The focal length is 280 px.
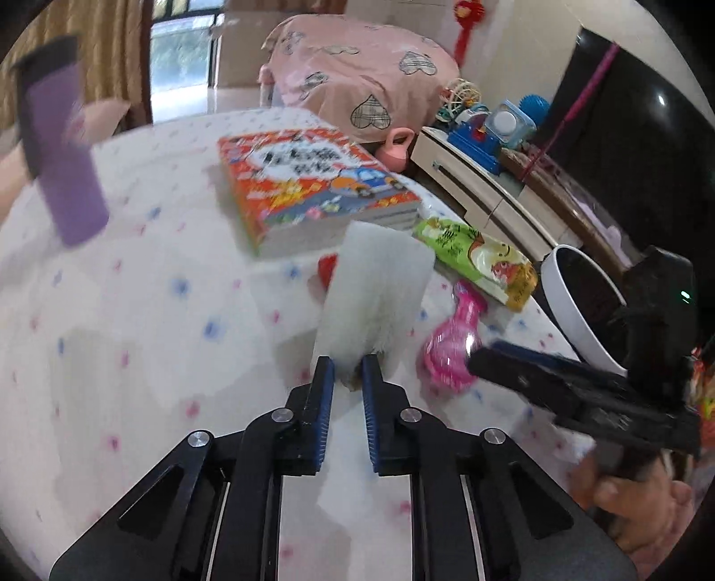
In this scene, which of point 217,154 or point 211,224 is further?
point 217,154

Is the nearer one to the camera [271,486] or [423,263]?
[271,486]

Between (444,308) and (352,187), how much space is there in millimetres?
133

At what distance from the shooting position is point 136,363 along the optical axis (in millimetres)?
129

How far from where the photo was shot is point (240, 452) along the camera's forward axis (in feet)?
0.202

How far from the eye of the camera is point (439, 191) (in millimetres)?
1232

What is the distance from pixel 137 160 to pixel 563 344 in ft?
1.768

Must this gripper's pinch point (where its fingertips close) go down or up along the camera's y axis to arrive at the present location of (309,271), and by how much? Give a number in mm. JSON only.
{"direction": "up", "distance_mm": 51}

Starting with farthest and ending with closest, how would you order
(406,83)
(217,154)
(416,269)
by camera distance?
(406,83)
(217,154)
(416,269)

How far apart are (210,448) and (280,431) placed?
0.073 feet

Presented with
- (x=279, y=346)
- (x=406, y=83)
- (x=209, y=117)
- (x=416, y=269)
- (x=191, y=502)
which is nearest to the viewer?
(x=191, y=502)

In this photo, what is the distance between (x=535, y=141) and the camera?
0.856 metres

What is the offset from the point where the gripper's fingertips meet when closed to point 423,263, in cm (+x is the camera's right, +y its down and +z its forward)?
(3.9, -5.0, 0.1)

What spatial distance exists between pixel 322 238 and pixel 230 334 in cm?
10.0

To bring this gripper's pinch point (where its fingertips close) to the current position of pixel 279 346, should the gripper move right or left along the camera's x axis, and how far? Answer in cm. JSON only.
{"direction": "left", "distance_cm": 3.9}

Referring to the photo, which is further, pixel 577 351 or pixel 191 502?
pixel 577 351

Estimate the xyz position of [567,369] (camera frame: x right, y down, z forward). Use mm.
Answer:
(120, 40, 107)

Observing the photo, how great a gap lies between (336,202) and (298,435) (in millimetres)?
184

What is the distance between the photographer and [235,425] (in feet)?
0.418

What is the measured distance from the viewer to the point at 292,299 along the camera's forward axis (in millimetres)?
184

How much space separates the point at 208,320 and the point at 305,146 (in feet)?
0.700

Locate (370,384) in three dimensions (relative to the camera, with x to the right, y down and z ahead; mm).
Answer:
(10, 35, 102)

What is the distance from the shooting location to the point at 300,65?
1116 mm

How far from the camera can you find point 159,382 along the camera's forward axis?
12.8cm

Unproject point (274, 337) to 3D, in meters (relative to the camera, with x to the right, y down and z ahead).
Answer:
(-0.043, 0.027, 0.164)

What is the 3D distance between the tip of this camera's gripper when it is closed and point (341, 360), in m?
0.003

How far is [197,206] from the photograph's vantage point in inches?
8.61
